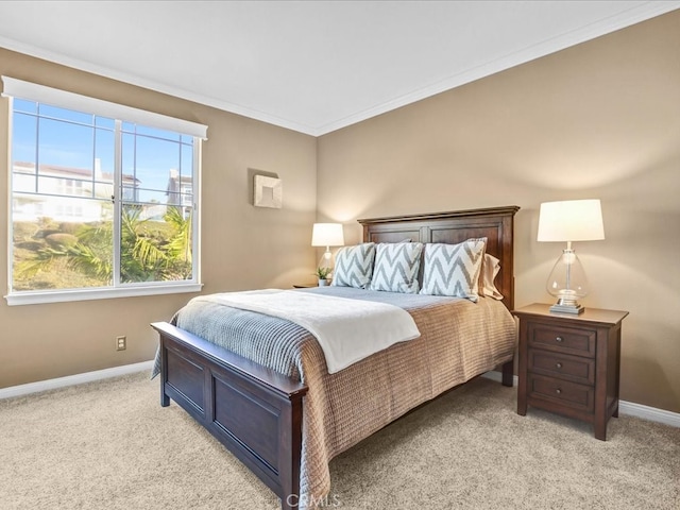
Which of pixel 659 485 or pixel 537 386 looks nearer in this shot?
pixel 659 485

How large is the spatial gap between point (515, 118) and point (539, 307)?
156 cm

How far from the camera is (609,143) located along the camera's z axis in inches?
99.9

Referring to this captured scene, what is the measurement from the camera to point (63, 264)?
9.88ft

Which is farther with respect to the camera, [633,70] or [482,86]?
[482,86]

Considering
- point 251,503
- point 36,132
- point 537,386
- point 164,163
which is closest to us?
point 251,503

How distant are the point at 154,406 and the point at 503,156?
132 inches

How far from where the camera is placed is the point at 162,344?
8.33ft

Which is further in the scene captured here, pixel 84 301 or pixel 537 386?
pixel 84 301

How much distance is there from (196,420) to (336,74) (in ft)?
9.69

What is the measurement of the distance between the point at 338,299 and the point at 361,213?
1942 millimetres

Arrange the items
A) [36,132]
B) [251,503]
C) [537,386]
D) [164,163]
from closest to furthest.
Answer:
[251,503]
[537,386]
[36,132]
[164,163]

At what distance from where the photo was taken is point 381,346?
1.88 m

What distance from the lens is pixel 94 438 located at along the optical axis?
213cm

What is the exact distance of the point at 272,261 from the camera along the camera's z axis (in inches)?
170

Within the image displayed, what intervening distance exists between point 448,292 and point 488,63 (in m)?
1.96

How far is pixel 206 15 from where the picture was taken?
241 cm

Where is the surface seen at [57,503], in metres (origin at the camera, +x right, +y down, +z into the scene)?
(-1.25, 1.10, 1.60)

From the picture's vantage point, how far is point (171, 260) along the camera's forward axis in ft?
11.9

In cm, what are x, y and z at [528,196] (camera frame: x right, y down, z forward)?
(153, -48, 293)

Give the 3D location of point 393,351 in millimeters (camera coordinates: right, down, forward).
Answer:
(293, 525, 1974)

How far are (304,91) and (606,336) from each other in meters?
3.21

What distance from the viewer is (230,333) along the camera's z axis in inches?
77.1
